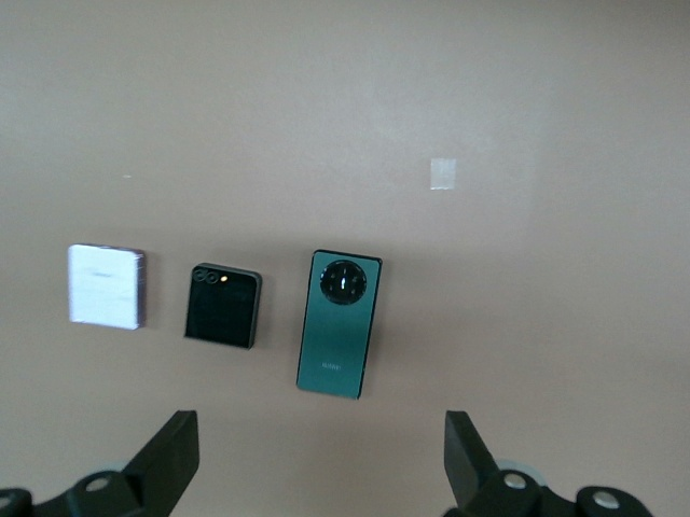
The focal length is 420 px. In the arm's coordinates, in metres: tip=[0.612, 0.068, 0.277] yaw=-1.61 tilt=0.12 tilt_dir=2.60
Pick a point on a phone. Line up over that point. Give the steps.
Phone: pixel (343, 279)
Spot straight below the gripper: (353, 275)
Error right in the picture ~ -0.011 m
Error up in the picture ~ -0.004 m
Picture right, in the arm's axes = (cos(yaw), sin(yaw)) = (cos(-1.61), sin(-1.61)) = (-0.039, -0.999)
Picture up, in the arm's axes = (-sin(yaw), cos(yaw)) = (0.999, -0.039)
Move = error right * picture right + error up * picture up = -0.011 * (-0.039, -0.999) + (-0.004) * (0.999, -0.039) = (-0.004, 0.011) m
Goal = tip + move = (0.612, 0.068) + (-0.004, 0.011) = (0.608, 0.079) m
Distance to move = sqrt((-0.004)**2 + 0.011**2) = 0.012 m
Lined up to begin with (within 0.02 m)? 0.012 < 0.02, so yes
